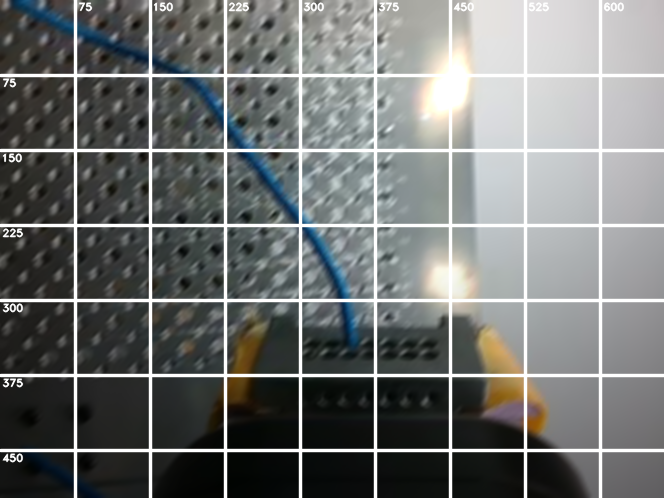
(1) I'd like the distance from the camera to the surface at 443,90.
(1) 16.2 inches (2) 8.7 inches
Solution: (1) 16.2 inches
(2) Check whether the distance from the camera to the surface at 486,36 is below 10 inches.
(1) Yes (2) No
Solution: (2) No
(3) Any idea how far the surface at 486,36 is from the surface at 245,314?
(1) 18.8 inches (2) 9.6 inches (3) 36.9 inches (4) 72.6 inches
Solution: (2) 9.6 inches
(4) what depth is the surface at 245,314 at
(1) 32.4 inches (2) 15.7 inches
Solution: (2) 15.7 inches
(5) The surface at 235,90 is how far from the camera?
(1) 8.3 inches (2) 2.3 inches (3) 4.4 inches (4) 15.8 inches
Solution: (4) 15.8 inches
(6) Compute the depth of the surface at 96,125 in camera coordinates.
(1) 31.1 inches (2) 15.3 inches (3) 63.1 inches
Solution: (2) 15.3 inches
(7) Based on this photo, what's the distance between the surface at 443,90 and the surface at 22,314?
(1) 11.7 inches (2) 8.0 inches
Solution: (1) 11.7 inches
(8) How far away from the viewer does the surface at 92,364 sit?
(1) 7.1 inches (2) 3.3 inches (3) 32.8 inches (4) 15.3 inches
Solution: (4) 15.3 inches
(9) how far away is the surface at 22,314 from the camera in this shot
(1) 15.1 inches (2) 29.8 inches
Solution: (1) 15.1 inches
